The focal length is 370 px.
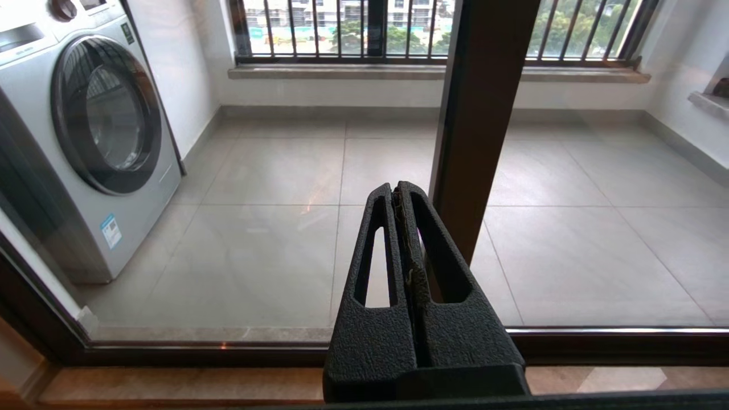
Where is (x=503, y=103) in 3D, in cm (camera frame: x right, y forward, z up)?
(18.8, 50.1, 14.3)

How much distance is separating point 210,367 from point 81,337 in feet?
1.226

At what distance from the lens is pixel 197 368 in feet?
3.362

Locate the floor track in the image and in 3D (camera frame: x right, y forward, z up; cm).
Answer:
(171,353), at (-54.1, 101.1, -40.7)

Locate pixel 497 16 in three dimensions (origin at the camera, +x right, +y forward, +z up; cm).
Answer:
(15.7, 43.5, 23.0)

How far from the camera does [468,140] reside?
54.4 centimetres

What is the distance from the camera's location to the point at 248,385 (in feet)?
3.233

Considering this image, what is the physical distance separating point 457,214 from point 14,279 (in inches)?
39.17

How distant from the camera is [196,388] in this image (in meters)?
0.976

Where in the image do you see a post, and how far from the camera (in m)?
(478, 114), 0.515 m

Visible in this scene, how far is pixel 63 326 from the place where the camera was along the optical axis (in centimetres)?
96.1

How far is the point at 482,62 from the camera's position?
472 mm

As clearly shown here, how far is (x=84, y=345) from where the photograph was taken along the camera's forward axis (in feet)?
3.340

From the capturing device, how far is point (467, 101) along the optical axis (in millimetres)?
505
